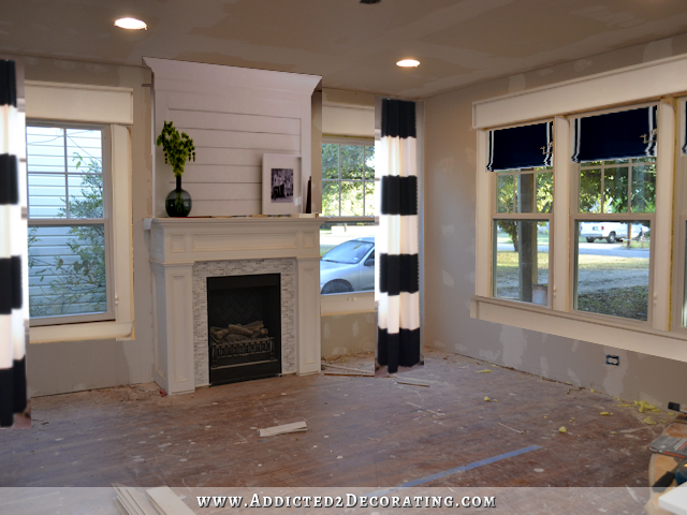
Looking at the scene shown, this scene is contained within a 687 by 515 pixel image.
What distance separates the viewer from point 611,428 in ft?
12.0

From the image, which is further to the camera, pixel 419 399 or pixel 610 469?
pixel 419 399

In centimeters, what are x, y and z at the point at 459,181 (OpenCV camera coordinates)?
(109, -70, 544)

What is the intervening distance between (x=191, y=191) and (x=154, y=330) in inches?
46.1

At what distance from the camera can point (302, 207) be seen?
17.2 feet

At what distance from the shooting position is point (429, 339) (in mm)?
5921

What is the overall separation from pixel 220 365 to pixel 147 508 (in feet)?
6.82

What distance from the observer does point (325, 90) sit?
531cm

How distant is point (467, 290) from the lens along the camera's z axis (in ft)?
17.9

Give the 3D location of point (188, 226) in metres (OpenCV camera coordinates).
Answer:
(-1.17, -0.23, 4.43)

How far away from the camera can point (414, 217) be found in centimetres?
548

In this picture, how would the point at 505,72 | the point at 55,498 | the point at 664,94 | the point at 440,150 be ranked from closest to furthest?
the point at 55,498 → the point at 664,94 → the point at 505,72 → the point at 440,150

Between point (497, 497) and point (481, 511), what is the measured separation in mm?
158

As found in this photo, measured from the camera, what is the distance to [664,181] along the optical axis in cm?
388

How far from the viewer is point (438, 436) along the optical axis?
11.8ft

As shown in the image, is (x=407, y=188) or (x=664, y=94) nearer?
(x=664, y=94)

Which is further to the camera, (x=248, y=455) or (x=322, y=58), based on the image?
(x=322, y=58)

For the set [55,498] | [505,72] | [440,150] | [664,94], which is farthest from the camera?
[440,150]

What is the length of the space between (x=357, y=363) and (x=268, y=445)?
2.00 metres

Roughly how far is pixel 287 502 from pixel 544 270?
2.99 meters

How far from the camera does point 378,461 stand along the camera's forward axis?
3.24 metres

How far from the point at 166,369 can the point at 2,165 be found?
1.83 meters

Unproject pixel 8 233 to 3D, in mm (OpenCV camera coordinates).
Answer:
(-2306, -166, 4036)
